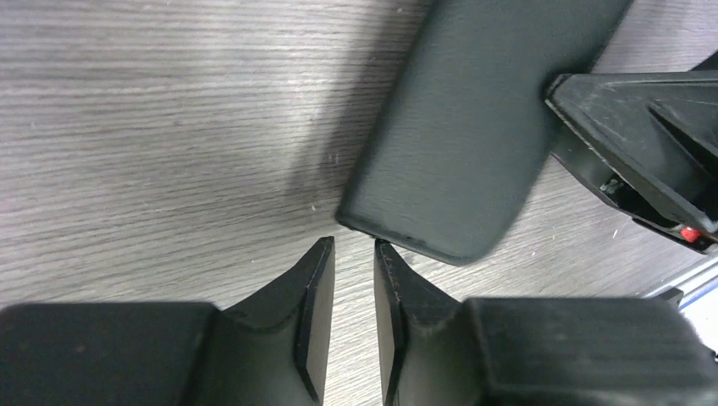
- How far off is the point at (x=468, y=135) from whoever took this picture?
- 14.4 cm
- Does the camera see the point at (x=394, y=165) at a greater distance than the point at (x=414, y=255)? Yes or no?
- no
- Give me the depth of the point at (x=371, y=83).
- 14.7 cm
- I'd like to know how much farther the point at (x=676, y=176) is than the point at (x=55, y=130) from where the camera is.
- 4.4 cm
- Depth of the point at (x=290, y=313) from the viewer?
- 7.6 cm
